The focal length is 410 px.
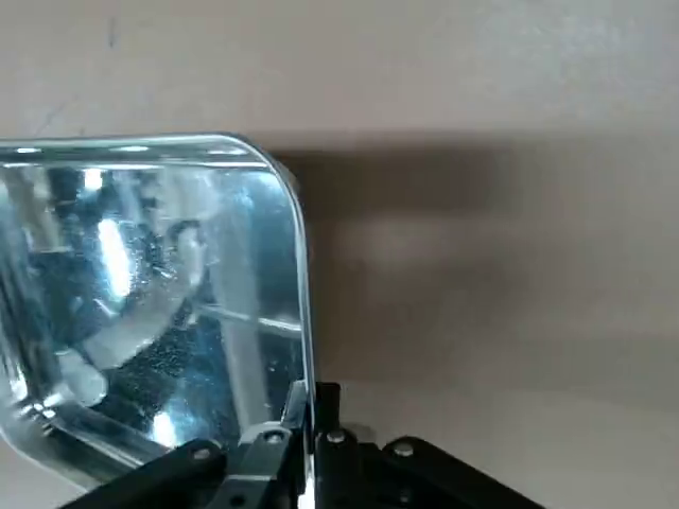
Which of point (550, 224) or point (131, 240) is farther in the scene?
point (131, 240)

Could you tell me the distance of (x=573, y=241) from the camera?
152mm

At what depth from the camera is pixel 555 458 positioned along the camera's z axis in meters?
0.182

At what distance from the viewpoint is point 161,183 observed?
20.2 centimetres

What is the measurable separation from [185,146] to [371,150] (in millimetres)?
79

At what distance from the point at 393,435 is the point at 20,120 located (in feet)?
0.917

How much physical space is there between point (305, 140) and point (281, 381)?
11.5 centimetres

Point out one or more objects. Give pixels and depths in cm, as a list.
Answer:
- metal tray (159,308): 22.8 cm

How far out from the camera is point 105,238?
228mm

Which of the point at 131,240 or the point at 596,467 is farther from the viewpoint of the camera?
the point at 131,240

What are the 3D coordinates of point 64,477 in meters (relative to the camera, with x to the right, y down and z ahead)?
(-0.174, 0.139, 0.256)

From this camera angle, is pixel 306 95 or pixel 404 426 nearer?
pixel 306 95

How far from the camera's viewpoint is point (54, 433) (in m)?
0.287

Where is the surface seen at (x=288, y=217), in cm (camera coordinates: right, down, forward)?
(-2.3, -1.6, 17.6)

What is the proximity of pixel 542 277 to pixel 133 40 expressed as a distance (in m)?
0.214

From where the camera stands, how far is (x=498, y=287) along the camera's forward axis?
0.551ft

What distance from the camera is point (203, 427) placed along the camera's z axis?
0.777 ft

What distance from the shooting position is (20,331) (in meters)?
0.281
